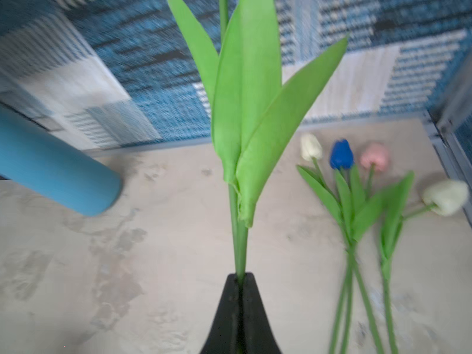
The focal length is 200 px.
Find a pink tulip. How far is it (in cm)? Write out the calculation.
Location: (375, 155)
Edge pixels: (374, 165), (378, 143)
Apparent span = sqrt((378 - 374)^2 + (165 - 143)^2) = 22 px
Real span ≈ 3.1 cm
Distance from the camera = focal length * real span / apparent span = 200 * 3.1 / 22 = 28.2 cm
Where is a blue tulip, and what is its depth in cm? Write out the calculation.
Location: (342, 155)
Edge pixels: (341, 140), (341, 167)
Apparent span = 167 - 140 = 27 px
Real span ≈ 4.0 cm
Distance from the camera = focal length * real span / apparent span = 200 * 4.0 / 27 = 29.6 cm
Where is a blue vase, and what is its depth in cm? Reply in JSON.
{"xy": [6, 143], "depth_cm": 26.8}
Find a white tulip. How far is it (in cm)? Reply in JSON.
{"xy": [448, 193], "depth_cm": 24.0}
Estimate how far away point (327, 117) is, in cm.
39.3
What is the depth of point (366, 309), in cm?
23.3
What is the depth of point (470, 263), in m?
0.230
